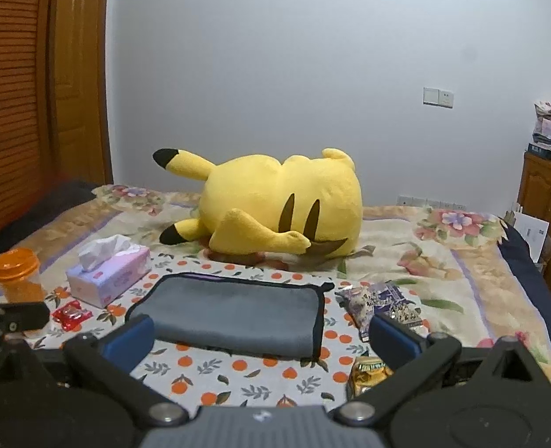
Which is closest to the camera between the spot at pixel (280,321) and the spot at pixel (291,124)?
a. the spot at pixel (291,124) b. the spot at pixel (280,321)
b
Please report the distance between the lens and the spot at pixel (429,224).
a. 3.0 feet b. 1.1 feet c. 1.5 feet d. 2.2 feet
a
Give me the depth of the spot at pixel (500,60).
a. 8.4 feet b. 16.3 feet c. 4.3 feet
c
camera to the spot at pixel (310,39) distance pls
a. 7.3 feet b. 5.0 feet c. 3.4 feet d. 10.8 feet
b
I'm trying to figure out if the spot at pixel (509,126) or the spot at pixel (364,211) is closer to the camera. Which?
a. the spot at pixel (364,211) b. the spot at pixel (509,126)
a
